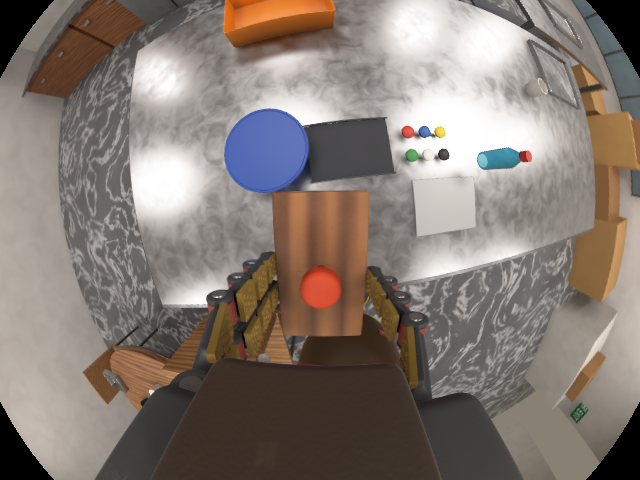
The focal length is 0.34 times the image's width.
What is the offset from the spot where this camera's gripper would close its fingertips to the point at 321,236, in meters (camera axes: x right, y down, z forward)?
(0.000, -0.038, 0.000)

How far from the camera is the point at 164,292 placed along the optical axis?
647 millimetres

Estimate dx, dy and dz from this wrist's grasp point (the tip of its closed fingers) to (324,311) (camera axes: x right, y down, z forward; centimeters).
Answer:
(0.3, 2.6, 1.5)

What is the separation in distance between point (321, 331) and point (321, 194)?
120mm

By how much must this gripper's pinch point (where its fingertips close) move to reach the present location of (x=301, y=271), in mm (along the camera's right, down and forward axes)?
(-16, -10, 7)

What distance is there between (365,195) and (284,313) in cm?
12.0

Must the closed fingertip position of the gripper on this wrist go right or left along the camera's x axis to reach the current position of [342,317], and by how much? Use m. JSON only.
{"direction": "right", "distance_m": 0.019}

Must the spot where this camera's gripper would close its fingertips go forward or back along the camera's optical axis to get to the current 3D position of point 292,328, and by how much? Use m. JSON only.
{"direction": "forward", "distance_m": 0.020}

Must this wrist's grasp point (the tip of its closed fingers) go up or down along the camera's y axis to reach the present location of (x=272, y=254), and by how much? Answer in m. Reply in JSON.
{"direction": "up", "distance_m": 0.024}

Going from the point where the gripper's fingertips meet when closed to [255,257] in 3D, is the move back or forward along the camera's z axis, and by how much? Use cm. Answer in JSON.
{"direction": "forward", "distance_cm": 44.0}

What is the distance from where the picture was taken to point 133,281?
167.9cm

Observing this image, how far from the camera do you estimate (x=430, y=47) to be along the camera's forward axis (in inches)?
17.15

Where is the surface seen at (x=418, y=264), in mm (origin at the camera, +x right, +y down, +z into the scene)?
(296, 74, 600)

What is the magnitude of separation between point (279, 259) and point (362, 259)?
0.216ft

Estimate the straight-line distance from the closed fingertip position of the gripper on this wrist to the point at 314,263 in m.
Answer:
0.018

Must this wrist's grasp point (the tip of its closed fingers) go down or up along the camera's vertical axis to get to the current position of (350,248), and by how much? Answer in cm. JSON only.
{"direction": "up", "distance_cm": 2.9}

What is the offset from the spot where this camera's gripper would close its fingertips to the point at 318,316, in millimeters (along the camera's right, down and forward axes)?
(-2, 32, 16)

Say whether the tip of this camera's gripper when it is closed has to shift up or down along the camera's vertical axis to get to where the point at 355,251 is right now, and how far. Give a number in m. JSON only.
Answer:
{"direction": "up", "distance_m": 0.026}

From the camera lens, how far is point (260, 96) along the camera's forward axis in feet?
1.635

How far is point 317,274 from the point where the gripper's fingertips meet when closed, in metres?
0.031
